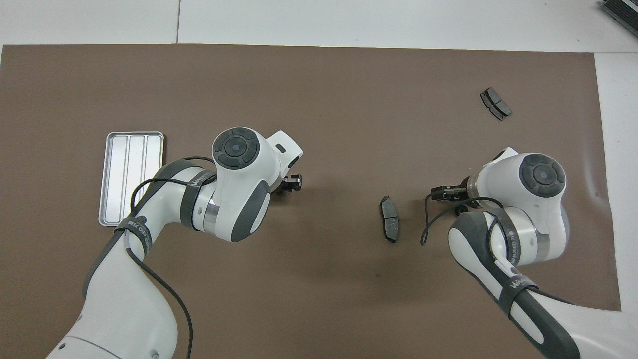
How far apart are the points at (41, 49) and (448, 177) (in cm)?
115.1
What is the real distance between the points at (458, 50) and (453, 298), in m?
0.654
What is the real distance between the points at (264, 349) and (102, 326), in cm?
54.0
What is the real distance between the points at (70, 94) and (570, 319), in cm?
115.4
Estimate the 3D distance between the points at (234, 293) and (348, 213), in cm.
34.6
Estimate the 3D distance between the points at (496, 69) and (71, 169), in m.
1.155
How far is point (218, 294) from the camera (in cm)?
84.2
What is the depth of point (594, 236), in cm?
86.0
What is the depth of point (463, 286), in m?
0.850
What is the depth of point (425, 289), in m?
0.849
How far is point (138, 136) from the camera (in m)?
0.886
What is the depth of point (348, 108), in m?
0.905
